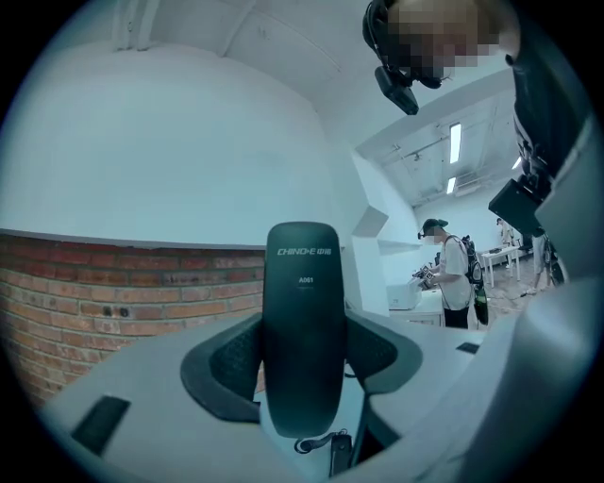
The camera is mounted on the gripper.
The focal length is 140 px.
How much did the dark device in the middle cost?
The photo can't show what the device cost.
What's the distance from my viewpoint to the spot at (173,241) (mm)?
328mm
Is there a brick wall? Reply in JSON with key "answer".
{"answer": "yes"}
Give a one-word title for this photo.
Workshop
